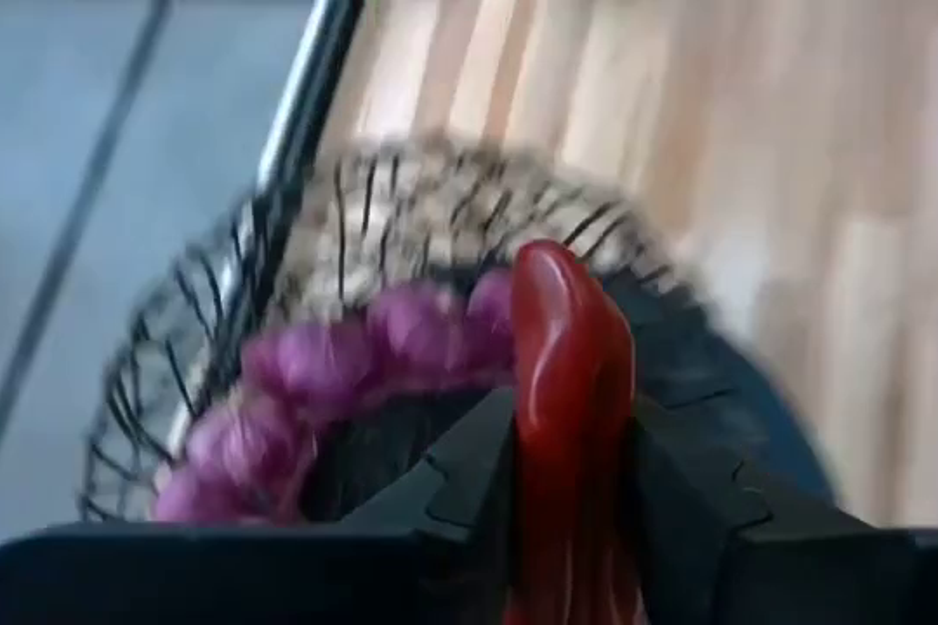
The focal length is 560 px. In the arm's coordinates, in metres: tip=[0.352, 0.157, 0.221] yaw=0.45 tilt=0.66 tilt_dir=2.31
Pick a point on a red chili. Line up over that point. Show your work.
Red chili: pixel (570, 375)
Spot straight below the gripper: (575, 415)
Error right in the picture ≈ 0.003 m
Error up in the picture ≈ 0.002 m
Picture right, in the arm's axes = (cos(yaw), sin(yaw)) = (cos(0.45), sin(0.45)) = (0.900, 0.435)
Picture up, in the arm's axes = (-sin(yaw), cos(yaw)) = (-0.435, 0.900)
Move = error right · picture right + error up · picture up = 0.003 · (0.900, 0.435) + 0.002 · (-0.435, 0.900) = (0.002, 0.003) m
Target = tip + move = (0.352, 0.157) + (0.002, 0.003) = (0.354, 0.160) m
Length of the move = √(0.002² + 0.003²) = 0.004 m
Lined up to begin with (within 0.02 m)? 0.004 < 0.02, so yes
